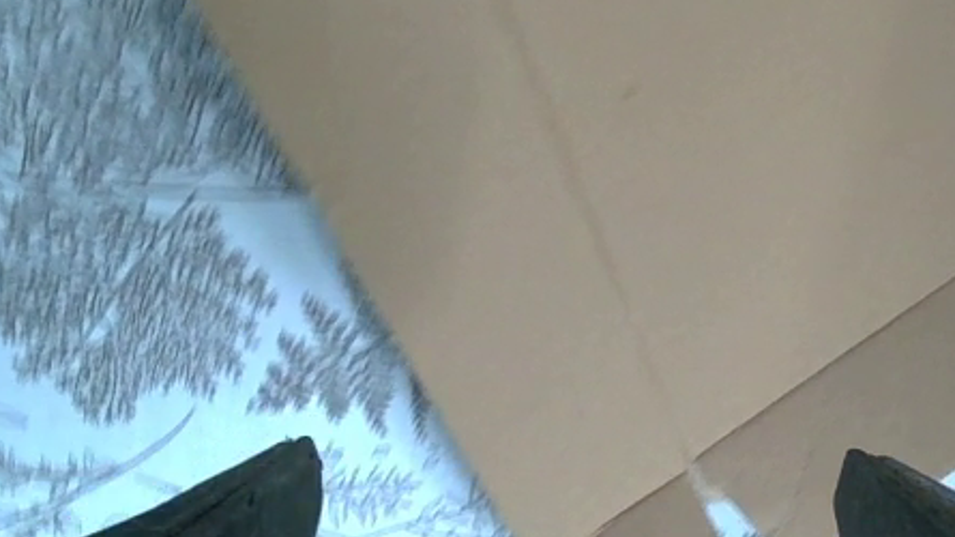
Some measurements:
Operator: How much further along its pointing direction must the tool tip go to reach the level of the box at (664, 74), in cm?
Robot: It's 12.3 centimeters.
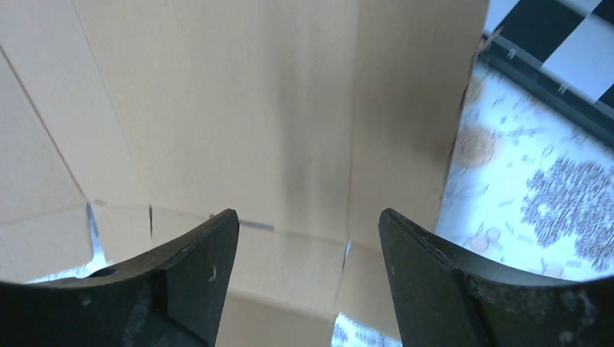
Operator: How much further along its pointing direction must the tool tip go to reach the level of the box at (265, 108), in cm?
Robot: It's 9.1 centimeters.
